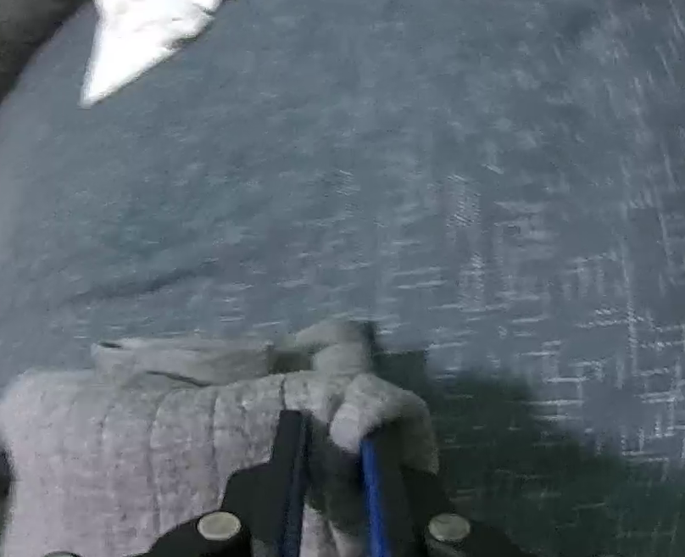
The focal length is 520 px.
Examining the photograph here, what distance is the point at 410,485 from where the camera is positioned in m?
0.090

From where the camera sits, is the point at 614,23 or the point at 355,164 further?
the point at 355,164

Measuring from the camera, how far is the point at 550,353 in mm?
140

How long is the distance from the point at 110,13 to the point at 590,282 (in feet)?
1.590

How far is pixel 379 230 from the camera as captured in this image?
0.622 feet

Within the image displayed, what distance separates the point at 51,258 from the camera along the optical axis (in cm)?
34.8

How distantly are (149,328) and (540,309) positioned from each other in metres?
0.191

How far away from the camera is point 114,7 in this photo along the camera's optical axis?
0.417m

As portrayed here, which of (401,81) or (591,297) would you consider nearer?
(591,297)

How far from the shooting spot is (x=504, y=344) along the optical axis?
14.9 centimetres

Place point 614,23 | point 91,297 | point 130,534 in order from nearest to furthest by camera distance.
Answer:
1. point 130,534
2. point 614,23
3. point 91,297

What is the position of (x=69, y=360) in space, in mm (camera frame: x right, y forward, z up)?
(-170, 289, -51)

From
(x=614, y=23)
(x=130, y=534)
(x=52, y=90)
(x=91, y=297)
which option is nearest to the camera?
(x=130, y=534)

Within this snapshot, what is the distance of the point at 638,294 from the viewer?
0.424 ft

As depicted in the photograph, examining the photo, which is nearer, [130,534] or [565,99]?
[130,534]

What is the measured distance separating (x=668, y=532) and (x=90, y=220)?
1.182ft

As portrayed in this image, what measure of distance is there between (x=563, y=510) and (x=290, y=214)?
0.156 meters

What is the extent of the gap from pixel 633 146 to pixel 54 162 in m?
0.445

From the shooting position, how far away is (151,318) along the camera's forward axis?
254 mm

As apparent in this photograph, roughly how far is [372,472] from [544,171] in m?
0.113

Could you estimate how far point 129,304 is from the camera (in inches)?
10.58

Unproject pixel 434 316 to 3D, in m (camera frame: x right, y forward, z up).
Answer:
(0.030, 0.165, -0.012)

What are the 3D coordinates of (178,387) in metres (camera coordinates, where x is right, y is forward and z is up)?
(-0.050, 0.150, -0.033)
